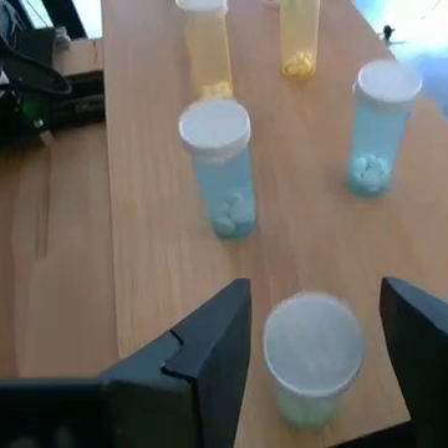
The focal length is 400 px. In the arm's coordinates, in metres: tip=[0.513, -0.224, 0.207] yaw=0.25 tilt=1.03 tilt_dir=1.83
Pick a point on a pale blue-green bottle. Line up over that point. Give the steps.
Pale blue-green bottle: pixel (312, 355)
Where the gripper would land: (323, 292)
Error right in the image ≈ -0.004 m
Error up in the image ≈ -0.017 m
Image right, in the arm's axes = (cos(yaw), sin(yaw)) = (cos(0.25), sin(0.25)) = (0.969, 0.247)
Image up, in the arm's axes = (-sin(yaw), cos(yaw)) = (-0.247, 0.969)
Move = error right × image right + error up × image up = -0.004 × (0.969, 0.247) + (-0.017) × (-0.247, 0.969) = (0.000, -0.017) m
Target = tip + move = (0.513, -0.224) + (0.000, -0.017) = (0.513, -0.241) m
Length of the move = √(0.000² + (-0.017)²) = 0.017 m
Lined up before the move (within 0.02 m)? 0.017 < 0.02, so yes
